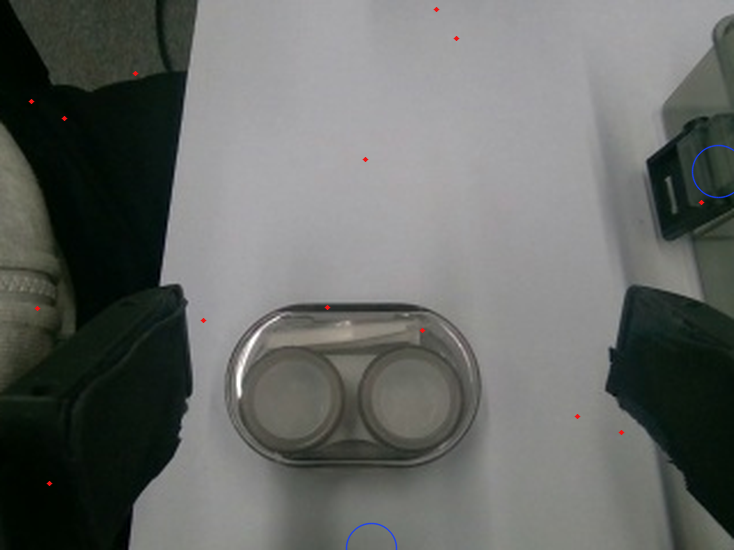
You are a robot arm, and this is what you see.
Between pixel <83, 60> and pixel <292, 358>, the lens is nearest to pixel <292, 358>.
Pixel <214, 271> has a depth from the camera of 15.3 centimeters.
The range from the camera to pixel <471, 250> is 15.5 centimeters.
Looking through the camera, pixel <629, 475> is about 13.6 centimeters away.
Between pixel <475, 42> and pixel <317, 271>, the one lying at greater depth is pixel <475, 42>.
